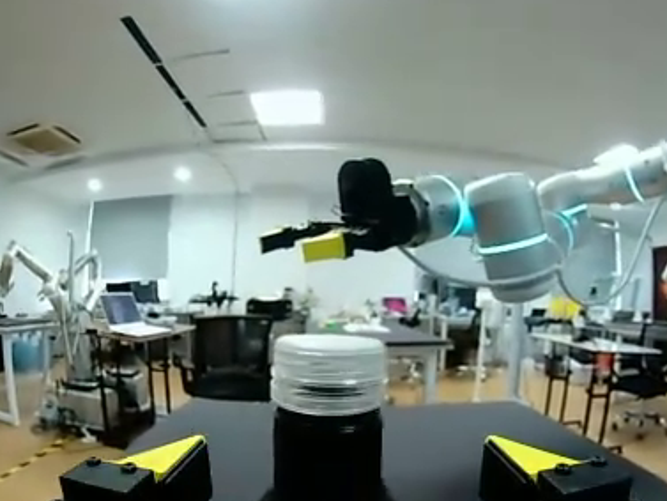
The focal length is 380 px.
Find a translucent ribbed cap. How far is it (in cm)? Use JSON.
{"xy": [322, 374], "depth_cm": 11.4}
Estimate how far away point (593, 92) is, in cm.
180.7
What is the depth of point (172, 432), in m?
0.515
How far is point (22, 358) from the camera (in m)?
2.820
